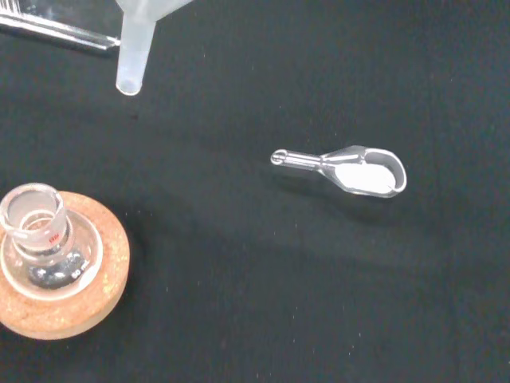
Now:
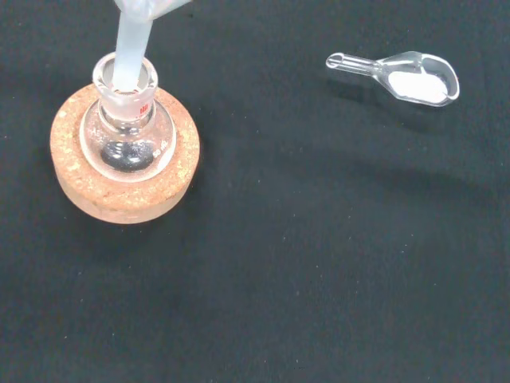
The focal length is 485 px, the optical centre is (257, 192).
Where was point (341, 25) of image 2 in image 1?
[289, 118]
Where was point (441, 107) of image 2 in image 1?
[390, 198]
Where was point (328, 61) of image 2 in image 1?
[273, 158]
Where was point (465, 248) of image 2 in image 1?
[416, 347]
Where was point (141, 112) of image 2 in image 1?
[51, 241]
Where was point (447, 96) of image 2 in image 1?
[393, 188]
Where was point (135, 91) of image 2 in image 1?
[43, 222]
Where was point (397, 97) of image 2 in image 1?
[344, 190]
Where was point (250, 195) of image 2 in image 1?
[188, 301]
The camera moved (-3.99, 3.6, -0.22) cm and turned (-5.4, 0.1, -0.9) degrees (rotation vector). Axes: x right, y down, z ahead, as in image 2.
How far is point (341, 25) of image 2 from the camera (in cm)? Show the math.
Same point in image 1: (289, 118)
Lens distortion: small
Without the rotation = (289, 118) rotated by (5.4, -0.1, 0.9) degrees = (290, 71)
Shift in x = 290 − 341 = -51 px
Pixels from centre = 290 − 257 = 33 px
Depth = (focal length × move right − pixels from centre × move ahead) ÷ shift = (485 × (-3.99) − 33 × (-0.22)) ÷ (-51) = (-1935.15 − (-7.26)) ÷ (-51) = -1927.89 ÷ (-51) = 37.8 cm
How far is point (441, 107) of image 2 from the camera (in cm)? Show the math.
Same point in image 1: (390, 198)
Lens distortion: small
Without the rotation = (390, 198) rotated by (5.4, -0.1, 0.9) degrees = (390, 154)
Shift in x = 390 − 441 = -51 px
Pixels from centre = 390 − 257 = 133 px
Depth = (focal length × move right − pixels from centre × move ahead) ÷ shift = (485 × (-3.99) − 133 × (-0.22)) ÷ (-51) = (-1935.15 − (-29.26)) ÷ (-51) = -1905.89 ÷ (-51) = 37.4 cm
